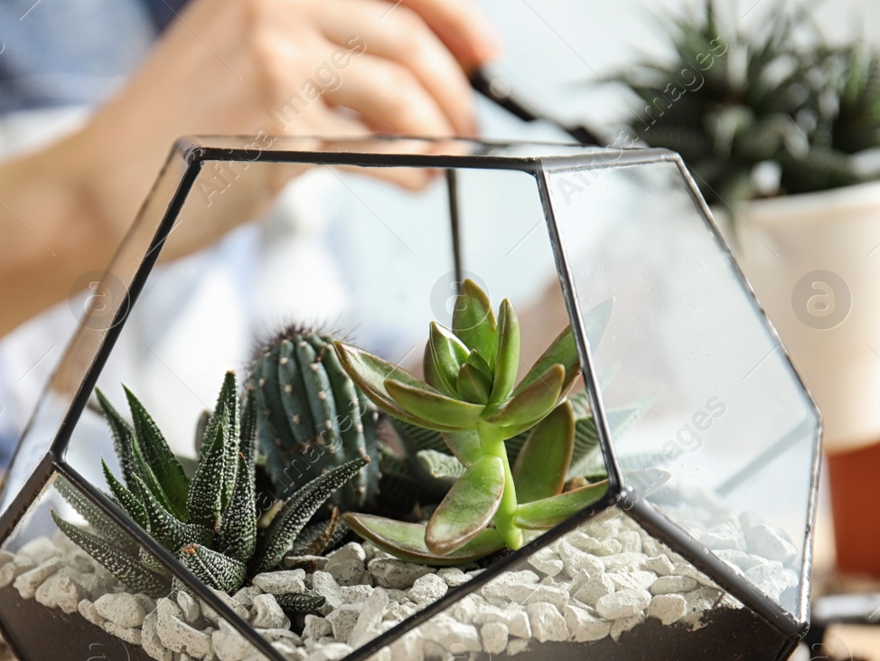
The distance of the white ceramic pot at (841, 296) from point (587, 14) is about 32 cm.
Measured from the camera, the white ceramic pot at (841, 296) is 53 cm away.
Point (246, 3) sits 58 cm from the camera.
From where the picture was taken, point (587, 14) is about 80 cm away.
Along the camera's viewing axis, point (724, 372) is 42 cm out.
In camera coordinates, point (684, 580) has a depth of 34 cm.
